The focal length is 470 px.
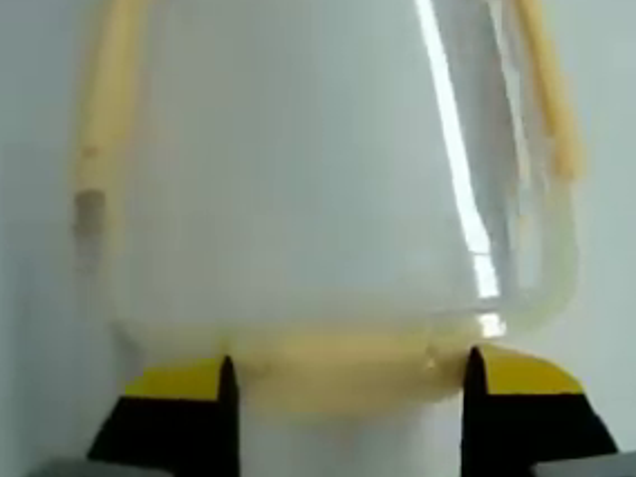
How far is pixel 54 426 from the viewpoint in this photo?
154 millimetres

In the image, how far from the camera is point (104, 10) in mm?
178

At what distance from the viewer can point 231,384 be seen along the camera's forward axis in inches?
3.88

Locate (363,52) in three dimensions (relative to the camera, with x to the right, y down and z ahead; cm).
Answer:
(1.7, -6.9, 16.7)

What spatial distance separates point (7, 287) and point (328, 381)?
0.133 metres

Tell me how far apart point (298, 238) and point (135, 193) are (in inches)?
2.38

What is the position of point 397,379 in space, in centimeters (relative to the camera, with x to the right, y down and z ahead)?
(2.1, 3.9, 12.3)

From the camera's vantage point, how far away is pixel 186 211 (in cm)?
16.0

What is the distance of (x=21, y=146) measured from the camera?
170 mm

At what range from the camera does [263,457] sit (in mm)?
151

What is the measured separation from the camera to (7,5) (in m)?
0.182

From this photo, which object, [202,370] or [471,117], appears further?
[471,117]

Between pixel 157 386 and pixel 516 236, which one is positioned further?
pixel 516 236

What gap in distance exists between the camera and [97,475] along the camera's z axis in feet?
0.201

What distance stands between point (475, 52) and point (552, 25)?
0.140 feet

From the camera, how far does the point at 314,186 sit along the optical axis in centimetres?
16.0

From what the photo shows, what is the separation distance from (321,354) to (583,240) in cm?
10.7

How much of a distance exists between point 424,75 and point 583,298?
0.103m

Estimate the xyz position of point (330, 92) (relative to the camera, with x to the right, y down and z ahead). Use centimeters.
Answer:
(0.4, -5.2, 16.4)

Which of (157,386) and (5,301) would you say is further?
(5,301)

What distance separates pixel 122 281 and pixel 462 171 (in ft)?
0.417
